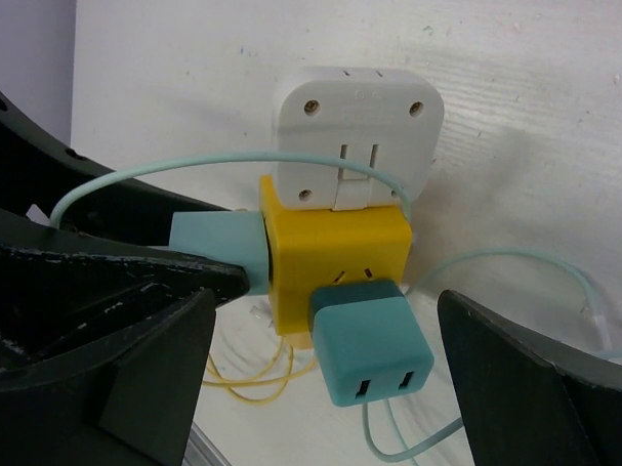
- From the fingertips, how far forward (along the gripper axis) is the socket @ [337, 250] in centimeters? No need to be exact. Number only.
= 2
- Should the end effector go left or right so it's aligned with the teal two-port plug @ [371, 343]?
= right
